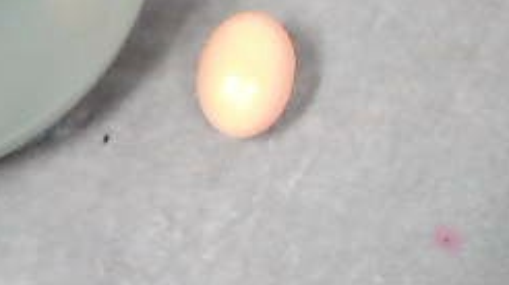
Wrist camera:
Determine whether the egg seen at (247, 60) is wider than 3 cm.
1) Yes 2) No
1)
